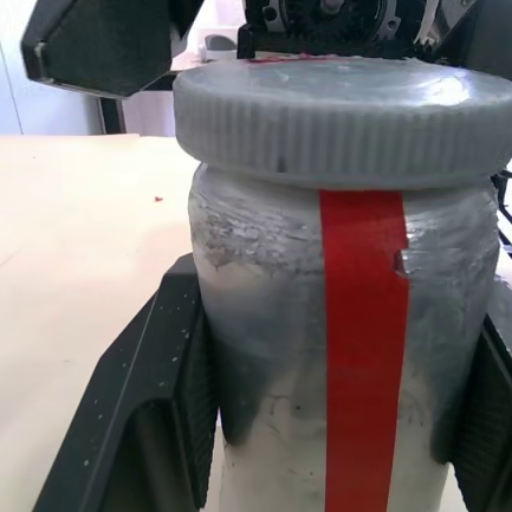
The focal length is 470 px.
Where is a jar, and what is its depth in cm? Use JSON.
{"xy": [348, 336], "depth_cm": 5.8}
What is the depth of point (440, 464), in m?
0.073
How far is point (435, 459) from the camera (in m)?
0.072
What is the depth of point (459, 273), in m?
0.059
